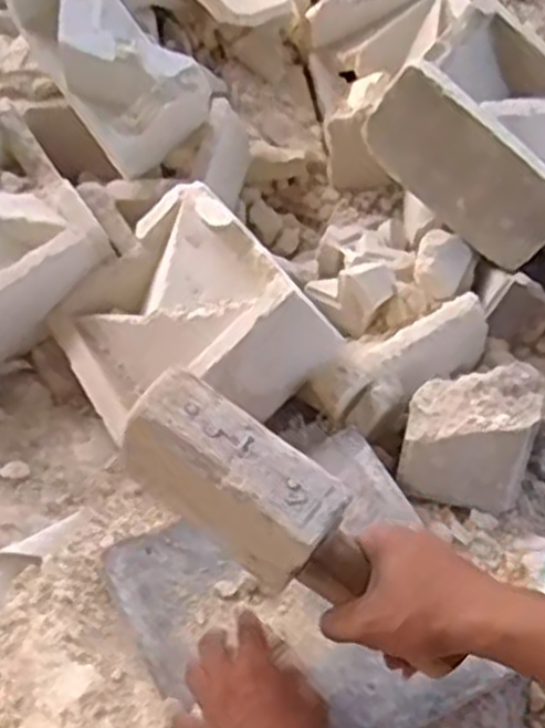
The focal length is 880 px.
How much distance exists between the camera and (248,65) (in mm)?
1108

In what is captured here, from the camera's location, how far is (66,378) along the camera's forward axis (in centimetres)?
86.7

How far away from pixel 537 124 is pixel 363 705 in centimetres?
56.8

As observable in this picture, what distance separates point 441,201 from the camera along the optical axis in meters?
0.872

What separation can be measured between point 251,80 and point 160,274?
38.6 cm

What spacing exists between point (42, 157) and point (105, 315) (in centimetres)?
18.8

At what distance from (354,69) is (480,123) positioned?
318 millimetres

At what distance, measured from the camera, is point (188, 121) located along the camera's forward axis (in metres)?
0.874

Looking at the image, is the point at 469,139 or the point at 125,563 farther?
the point at 469,139

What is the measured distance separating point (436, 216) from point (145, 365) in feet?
1.051

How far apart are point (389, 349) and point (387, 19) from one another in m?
0.474

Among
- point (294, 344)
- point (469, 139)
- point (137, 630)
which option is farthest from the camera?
point (469, 139)

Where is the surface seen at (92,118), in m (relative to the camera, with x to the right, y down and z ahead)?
(-0.178, -0.237, 0.930)

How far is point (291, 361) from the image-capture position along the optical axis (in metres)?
0.756

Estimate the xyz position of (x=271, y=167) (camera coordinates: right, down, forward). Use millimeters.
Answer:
(0, -213, 1028)

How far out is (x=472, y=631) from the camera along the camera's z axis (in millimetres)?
465

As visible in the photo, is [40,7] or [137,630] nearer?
[137,630]

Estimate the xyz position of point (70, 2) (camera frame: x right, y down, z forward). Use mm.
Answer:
(-182, -319, 864)

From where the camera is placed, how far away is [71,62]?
88.5 centimetres

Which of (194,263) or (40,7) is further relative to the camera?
(40,7)

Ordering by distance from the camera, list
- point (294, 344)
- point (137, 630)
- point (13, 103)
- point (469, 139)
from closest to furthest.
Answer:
point (137, 630), point (294, 344), point (469, 139), point (13, 103)

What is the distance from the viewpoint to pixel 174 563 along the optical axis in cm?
68.9

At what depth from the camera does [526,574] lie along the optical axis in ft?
2.402
